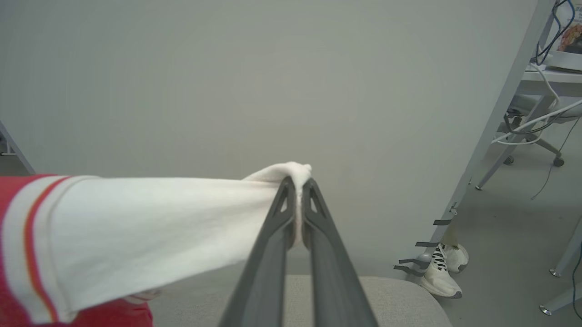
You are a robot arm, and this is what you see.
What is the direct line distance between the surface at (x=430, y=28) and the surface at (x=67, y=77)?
about 29 inches
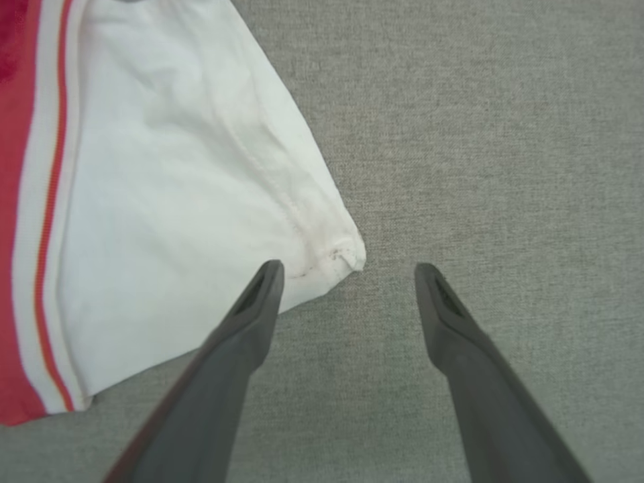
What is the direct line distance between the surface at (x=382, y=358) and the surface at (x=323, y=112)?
about 4 inches
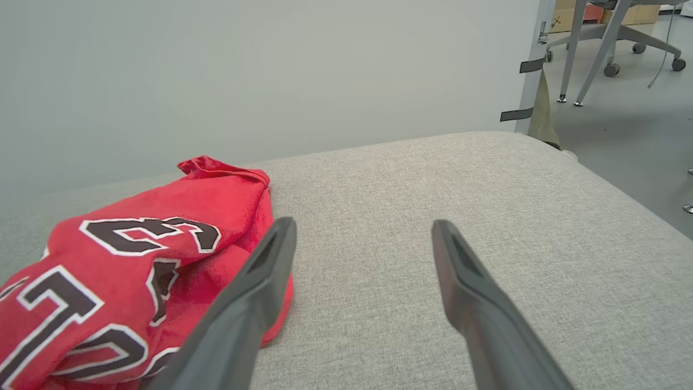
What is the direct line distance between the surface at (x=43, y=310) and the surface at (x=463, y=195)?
about 12 inches
